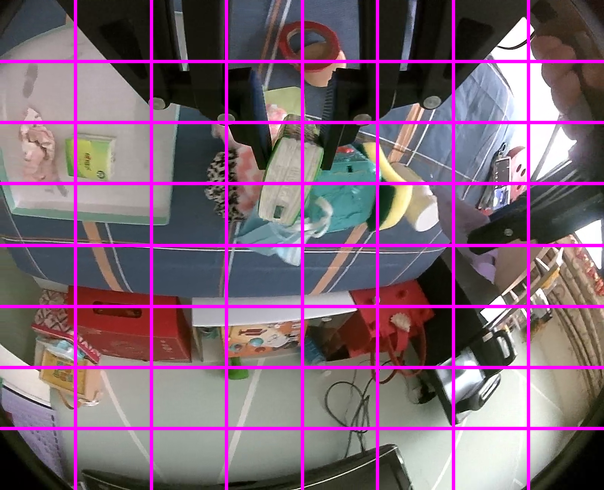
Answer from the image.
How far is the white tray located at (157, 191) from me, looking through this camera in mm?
241 millimeters from the camera.
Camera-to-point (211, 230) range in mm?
Around 307 millimeters.
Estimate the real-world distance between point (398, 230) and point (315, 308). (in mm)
My estimate is 265 millimeters.
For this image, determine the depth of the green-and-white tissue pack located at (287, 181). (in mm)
Roughly 105 millimeters.
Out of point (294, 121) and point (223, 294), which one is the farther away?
Probably point (223, 294).
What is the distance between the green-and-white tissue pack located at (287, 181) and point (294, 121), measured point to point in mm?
Somewhere around 37 millimeters.
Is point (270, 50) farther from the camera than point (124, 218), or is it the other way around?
Looks like point (124, 218).
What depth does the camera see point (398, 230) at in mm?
420 millimeters.
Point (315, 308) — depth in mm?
It's roughly 528 millimeters from the lens.
